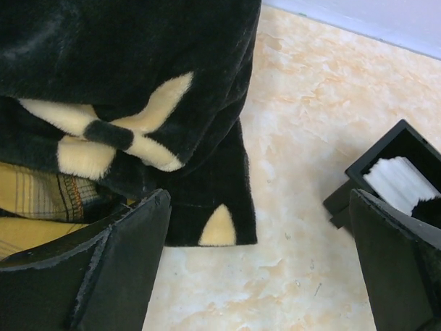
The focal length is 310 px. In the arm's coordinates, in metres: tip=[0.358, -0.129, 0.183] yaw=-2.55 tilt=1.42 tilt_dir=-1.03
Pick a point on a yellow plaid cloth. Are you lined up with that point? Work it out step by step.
Yellow plaid cloth: at (11, 209)
Where the gripper would land if lowered straight down: (200, 268)
Offset right in the picture ≈ -0.124 m
Offset up in the picture ≈ 0.006 m
Picture right, in the arm's axes = (cos(yaw), sin(yaw)) = (cos(-2.55), sin(-2.55)) = (-0.830, -0.558)
Picture up, in the arm's axes = (-sin(yaw), cos(yaw)) = (0.558, -0.830)
Move = offset right · picture right + offset up · picture up = -0.124 · (-0.830, -0.558) + 0.006 · (0.558, -0.830) = (0.106, 0.064) m
Goal = tip + move = (0.358, -0.129) + (0.106, 0.064) = (0.464, -0.065) m
Length of the move = √(0.106² + 0.064²) = 0.124 m
Lined up (within 0.02 m)? 0.124 ≥ 0.02, so no
